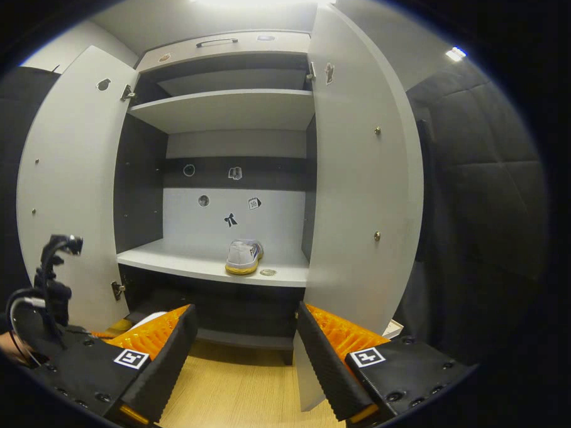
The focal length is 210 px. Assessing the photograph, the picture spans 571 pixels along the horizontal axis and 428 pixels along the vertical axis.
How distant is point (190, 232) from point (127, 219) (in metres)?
0.241

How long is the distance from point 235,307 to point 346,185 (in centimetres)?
47.2

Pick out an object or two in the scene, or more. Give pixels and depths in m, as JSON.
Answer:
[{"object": "shelf", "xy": [214, 264], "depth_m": 0.448}]

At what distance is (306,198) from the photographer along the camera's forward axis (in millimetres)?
617

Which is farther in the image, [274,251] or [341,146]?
[274,251]

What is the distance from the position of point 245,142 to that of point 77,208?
539 millimetres

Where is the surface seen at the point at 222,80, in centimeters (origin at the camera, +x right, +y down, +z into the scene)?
(-17.1, -48.8, 48.3)

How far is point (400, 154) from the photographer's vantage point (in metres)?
0.125

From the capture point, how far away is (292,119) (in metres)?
0.527

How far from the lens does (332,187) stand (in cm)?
28.9

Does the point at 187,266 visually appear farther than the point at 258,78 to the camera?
No

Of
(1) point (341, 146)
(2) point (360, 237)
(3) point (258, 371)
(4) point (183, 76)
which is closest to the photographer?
(2) point (360, 237)

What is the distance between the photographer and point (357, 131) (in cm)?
19.4

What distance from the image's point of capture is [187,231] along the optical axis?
63.1 cm

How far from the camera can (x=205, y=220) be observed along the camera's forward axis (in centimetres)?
63.2

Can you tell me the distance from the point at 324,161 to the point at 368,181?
6.28 inches

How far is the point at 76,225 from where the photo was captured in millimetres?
228

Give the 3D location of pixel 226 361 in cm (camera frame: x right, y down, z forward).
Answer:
(-13.1, 43.6, 37.3)
